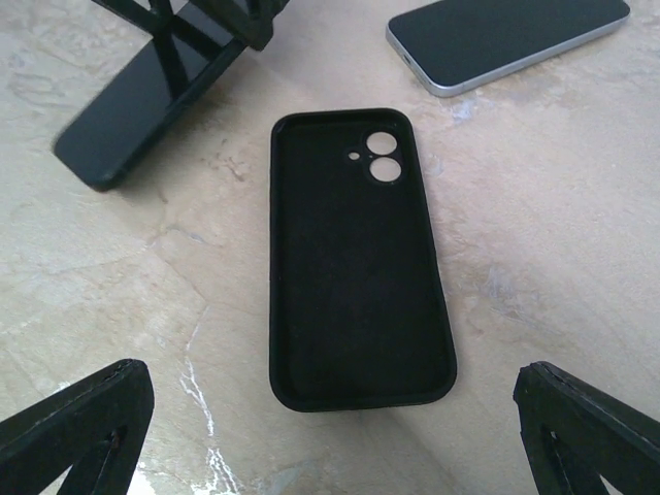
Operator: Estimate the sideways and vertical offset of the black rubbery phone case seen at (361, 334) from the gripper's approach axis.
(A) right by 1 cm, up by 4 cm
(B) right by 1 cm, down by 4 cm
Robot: B
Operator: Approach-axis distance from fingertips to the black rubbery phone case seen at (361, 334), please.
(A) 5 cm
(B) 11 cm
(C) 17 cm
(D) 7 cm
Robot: D
